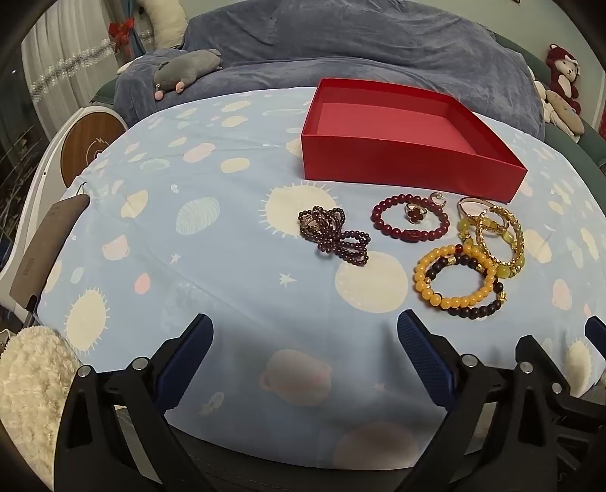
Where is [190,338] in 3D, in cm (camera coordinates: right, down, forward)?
(-4.9, 4.1, 8.8)

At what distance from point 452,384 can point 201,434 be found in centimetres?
12.9

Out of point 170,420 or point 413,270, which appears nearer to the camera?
point 170,420

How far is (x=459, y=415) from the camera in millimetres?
39

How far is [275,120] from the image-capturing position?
1.039ft

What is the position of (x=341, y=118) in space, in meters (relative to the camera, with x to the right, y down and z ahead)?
(0.056, -0.187, 0.304)

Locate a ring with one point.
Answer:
[413, 214]

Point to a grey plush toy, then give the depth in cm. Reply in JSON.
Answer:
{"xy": [185, 71], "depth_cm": 76.5}

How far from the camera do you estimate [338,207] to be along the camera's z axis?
7.25 inches

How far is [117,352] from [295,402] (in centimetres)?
13.4

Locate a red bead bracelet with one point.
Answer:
(382, 223)

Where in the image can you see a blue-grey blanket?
(340,42)

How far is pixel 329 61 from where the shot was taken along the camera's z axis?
31.92 inches

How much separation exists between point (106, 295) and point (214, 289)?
0.369 feet

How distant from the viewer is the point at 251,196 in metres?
0.207

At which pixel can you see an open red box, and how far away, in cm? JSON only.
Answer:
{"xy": [413, 170], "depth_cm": 18.7}

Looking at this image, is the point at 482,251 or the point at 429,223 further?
the point at 429,223

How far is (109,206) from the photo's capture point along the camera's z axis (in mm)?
227

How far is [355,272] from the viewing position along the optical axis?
0.505 ft

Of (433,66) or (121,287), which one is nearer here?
(121,287)

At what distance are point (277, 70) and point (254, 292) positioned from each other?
1019 mm

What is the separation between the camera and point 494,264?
0.138m

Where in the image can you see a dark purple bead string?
(333,237)
